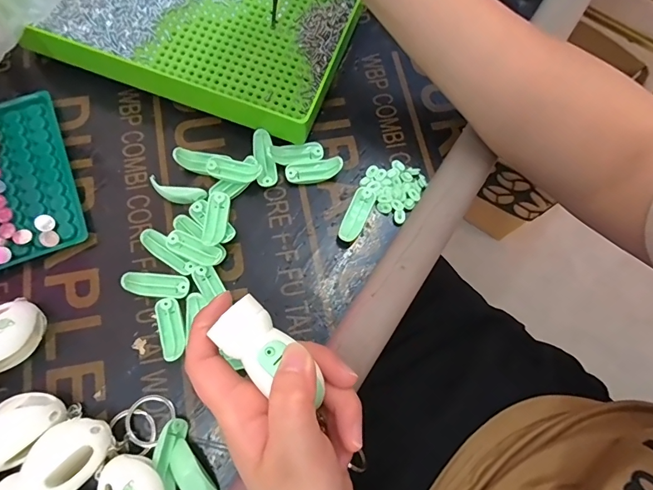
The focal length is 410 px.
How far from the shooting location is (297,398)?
0.18 m

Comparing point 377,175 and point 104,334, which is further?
point 377,175

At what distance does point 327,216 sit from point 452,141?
0.386ft

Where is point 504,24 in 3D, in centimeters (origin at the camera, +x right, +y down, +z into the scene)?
(10.5, -13.0, 24.9)

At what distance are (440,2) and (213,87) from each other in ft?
0.55

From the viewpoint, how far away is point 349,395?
0.708ft

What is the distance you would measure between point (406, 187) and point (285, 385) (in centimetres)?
18.1

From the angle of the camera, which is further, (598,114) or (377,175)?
(377,175)

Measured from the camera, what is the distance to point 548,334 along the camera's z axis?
3.539 feet

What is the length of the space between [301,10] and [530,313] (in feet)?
3.29

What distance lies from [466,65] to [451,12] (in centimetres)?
3.1

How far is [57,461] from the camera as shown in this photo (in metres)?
0.22

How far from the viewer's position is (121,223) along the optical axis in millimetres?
288

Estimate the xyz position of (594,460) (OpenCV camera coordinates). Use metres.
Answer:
(0.177, 0.143, 0.276)

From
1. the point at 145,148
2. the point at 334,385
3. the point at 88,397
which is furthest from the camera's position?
the point at 145,148

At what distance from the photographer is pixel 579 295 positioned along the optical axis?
1.00 meters

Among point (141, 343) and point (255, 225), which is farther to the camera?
point (255, 225)

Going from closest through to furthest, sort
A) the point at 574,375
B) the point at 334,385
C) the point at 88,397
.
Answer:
the point at 334,385 < the point at 88,397 < the point at 574,375

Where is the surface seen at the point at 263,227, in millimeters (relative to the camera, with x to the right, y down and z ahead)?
(-46, -13, 295)

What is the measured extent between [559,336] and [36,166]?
115.1cm

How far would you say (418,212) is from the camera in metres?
0.30

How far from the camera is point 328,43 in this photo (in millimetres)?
319

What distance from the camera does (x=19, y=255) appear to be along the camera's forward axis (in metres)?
0.27
